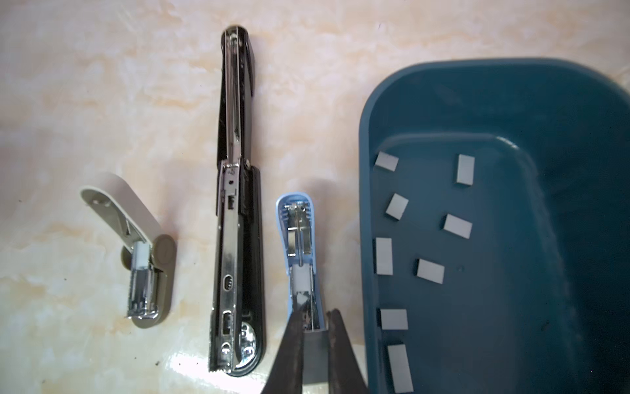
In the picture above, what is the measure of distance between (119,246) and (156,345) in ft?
0.287

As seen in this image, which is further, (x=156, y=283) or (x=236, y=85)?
(x=236, y=85)

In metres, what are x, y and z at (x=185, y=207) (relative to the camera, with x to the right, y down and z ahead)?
(-0.117, 0.009, 0.202)

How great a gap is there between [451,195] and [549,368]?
0.405 ft

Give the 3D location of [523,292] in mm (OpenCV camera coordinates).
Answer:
(155, 65, 162)

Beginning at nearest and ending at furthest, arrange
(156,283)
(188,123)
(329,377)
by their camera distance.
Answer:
(329,377) < (156,283) < (188,123)

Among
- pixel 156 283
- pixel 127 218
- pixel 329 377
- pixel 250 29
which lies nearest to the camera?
pixel 329 377

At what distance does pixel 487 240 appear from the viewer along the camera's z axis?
0.172 meters

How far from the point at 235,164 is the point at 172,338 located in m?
0.138

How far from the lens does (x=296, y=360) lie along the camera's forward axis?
0.067 meters

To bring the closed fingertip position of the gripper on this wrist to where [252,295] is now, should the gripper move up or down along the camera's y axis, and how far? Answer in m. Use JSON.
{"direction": "down", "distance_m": 0.019}

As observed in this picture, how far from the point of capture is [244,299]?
16.5cm

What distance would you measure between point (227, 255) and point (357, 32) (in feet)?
0.824

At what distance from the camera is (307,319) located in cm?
15.7

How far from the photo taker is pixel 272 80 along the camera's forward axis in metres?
0.233

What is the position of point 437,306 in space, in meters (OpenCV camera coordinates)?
(0.092, 0.075, 0.162)

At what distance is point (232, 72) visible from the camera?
0.204 meters

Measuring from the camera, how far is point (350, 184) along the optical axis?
19.7cm

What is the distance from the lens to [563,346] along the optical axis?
151 mm

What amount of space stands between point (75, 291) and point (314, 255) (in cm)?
21.0

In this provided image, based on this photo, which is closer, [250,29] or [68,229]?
[68,229]

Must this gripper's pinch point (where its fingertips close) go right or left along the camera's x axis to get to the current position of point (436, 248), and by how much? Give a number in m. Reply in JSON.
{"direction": "right", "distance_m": 0.097}

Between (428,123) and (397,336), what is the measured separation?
0.162m

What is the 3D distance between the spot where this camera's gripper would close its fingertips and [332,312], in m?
0.012

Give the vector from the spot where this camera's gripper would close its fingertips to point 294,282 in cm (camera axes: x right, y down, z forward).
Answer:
(-1.3, 0.8, 6.8)

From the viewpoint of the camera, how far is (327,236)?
186 millimetres

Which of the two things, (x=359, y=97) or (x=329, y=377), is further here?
(x=359, y=97)
